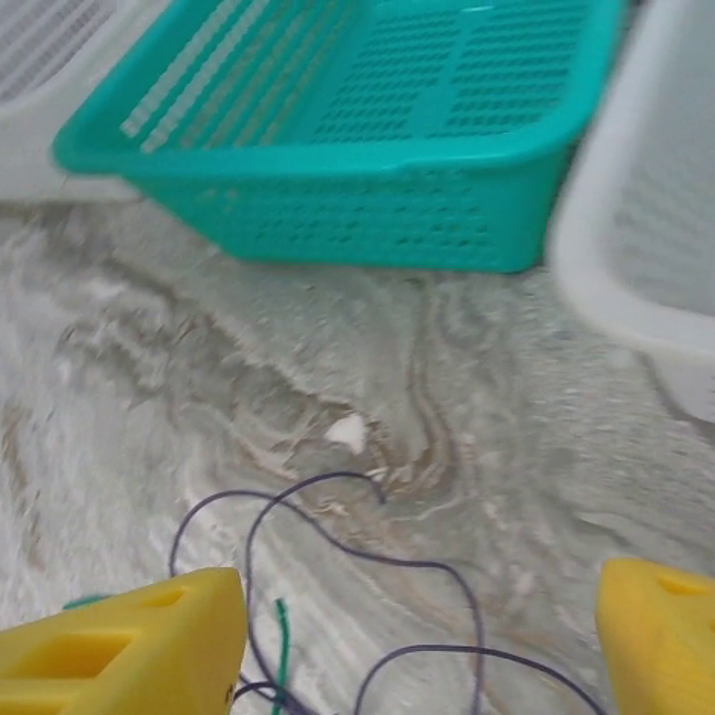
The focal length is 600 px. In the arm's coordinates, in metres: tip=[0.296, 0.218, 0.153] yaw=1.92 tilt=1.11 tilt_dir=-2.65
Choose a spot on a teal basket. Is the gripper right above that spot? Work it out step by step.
Teal basket: at (400, 176)
Going straight down, the gripper lands at: (531, 705)
Offset right in the picture ≈ -0.013 m
Offset up in the picture ≈ 0.154 m
Picture right, in the arm's axes = (cos(yaw), sin(yaw)) = (cos(1.92), sin(1.92)) = (-0.342, 0.940)
Picture up, in the arm's axes = (-sin(yaw), cos(yaw)) = (-0.940, -0.342)
Move = offset right × picture right + offset up × picture up = -0.013 × (-0.342, 0.940) + 0.154 × (-0.940, -0.342) = (-0.140, -0.065) m
New position = tip + move = (0.296, 0.218) + (-0.140, -0.065) = (0.156, 0.153) m
Distance to move = √((-0.140)² + (-0.065)²) = 0.154 m
Lined up (within 0.02 m)? 0.154 ≥ 0.02, so no
